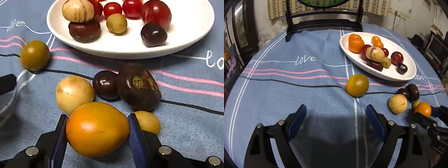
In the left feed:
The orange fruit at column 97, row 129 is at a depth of 9.7 centimetres.
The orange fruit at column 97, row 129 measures 3.9 centimetres across.
